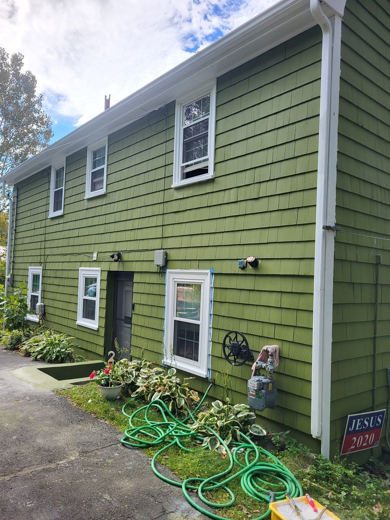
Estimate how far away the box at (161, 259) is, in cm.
595.8
